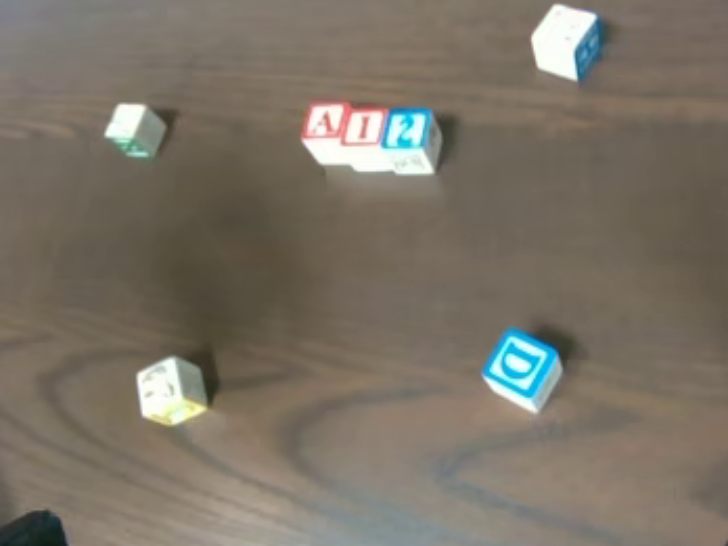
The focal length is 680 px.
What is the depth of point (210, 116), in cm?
54.2
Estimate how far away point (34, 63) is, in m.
0.66
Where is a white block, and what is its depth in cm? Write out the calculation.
Position in the image: (325, 118)
Opposite edges: (322, 164), (327, 103)
Size in the image = sqrt((327 - 322)^2 + (164 - 103)^2) = 61 px
Actual size: about 4.1 cm
Distance from the camera = focal length * actual size / size in the image = 680 * 4.1 / 61 = 45.7 cm
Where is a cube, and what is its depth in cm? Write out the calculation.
Position in the image: (172, 390)
Opposite edges: (167, 358), (176, 422)
Size in the image = sqrt((176 - 167)^2 + (422 - 358)^2) = 65 px
Actual size: about 4.1 cm
Distance from the camera = focal length * actual size / size in the image = 680 * 4.1 / 65 = 42.9 cm
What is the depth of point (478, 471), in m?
0.37
